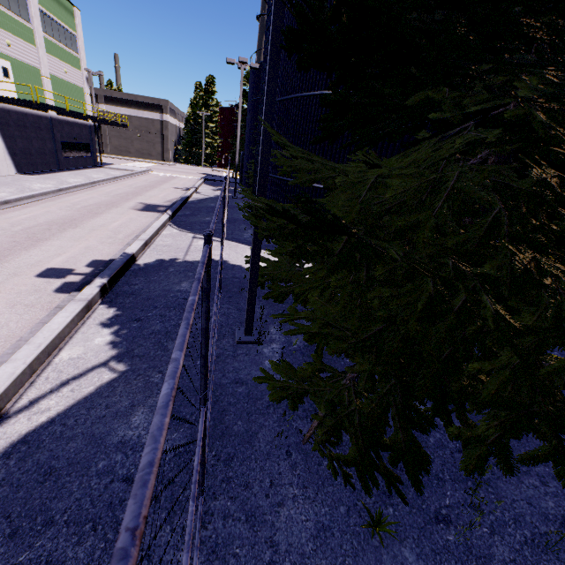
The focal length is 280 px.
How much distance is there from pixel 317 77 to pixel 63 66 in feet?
103

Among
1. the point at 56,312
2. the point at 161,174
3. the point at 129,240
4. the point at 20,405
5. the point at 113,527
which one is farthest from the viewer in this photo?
the point at 161,174

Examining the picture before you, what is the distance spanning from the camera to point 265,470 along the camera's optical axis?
3680 mm

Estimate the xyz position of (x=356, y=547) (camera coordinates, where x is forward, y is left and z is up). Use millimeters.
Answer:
(3057, -798, -2870)

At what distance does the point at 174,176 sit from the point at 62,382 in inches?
1475

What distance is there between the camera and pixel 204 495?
323 cm

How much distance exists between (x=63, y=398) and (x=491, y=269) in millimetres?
6482

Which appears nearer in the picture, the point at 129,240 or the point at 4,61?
the point at 129,240

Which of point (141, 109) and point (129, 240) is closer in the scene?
point (129, 240)

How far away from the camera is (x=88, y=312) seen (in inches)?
260

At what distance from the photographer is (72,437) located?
3.83 metres

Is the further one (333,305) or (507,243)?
(333,305)

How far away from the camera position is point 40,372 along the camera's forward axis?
194 inches

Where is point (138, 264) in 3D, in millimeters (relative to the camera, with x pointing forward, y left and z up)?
(10016, 5117, 642)

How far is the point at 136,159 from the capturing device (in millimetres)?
54000

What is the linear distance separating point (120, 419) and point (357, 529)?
3.41 meters

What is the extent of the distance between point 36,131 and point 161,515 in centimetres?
3261

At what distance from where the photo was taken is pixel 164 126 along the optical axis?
5438cm

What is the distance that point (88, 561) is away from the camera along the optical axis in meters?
2.70

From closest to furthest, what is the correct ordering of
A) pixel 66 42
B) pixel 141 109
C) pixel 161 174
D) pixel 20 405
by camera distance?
1. pixel 20 405
2. pixel 66 42
3. pixel 161 174
4. pixel 141 109

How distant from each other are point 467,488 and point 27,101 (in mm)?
29415

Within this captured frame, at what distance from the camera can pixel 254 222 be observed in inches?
165

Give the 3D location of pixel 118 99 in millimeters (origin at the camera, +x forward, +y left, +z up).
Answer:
(51688, 29963, 33516)
